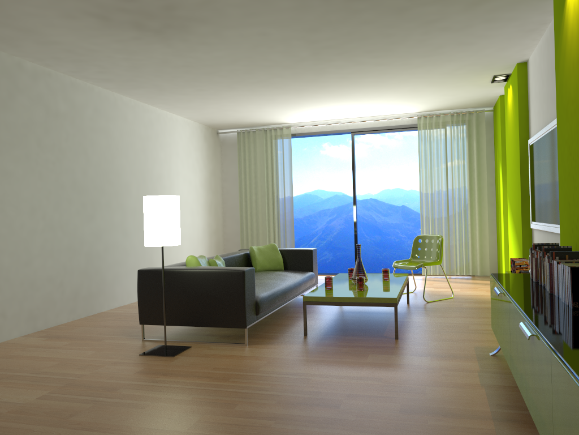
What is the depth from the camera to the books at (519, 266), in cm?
517.4
